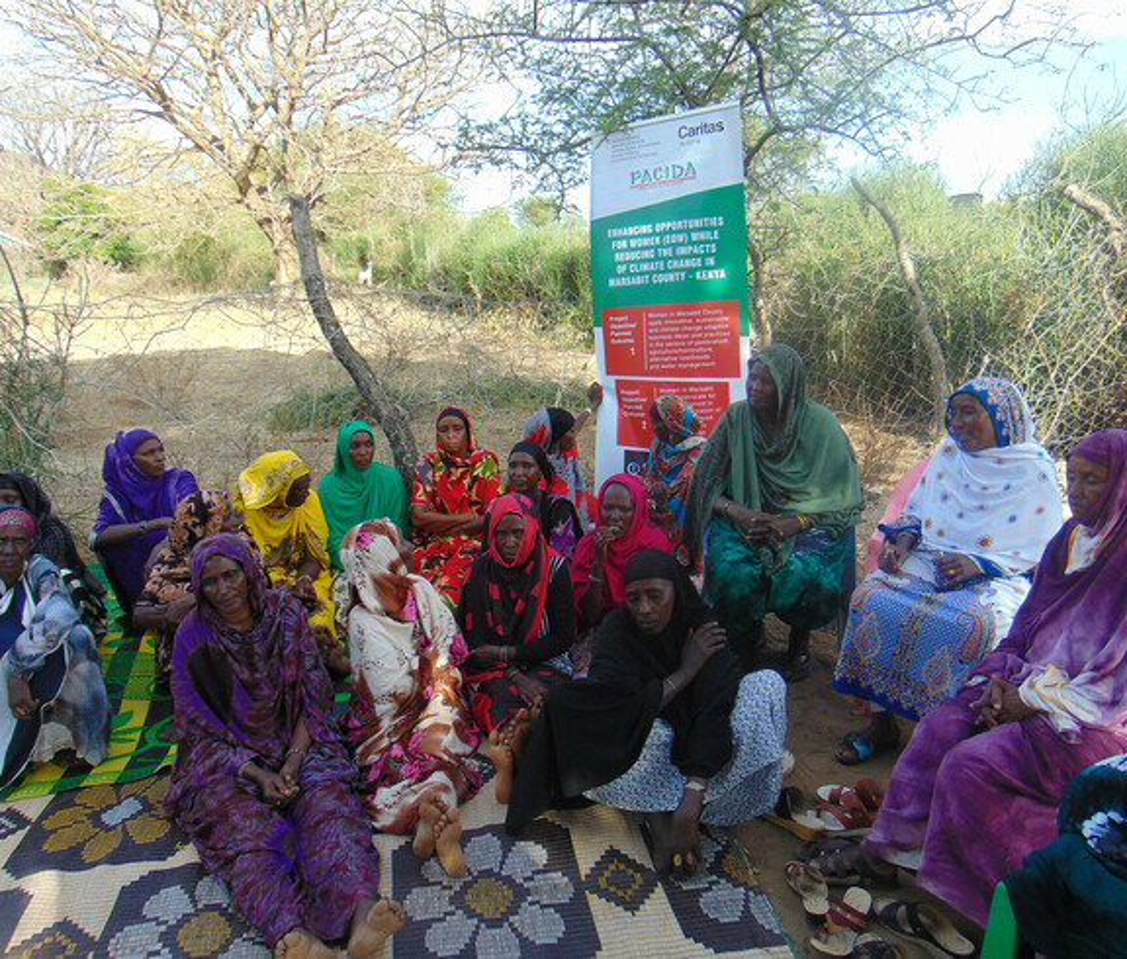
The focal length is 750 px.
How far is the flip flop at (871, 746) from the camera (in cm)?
326.8
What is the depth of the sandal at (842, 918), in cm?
230.7
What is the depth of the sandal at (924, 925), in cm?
227.9
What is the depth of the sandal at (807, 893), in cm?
243.9
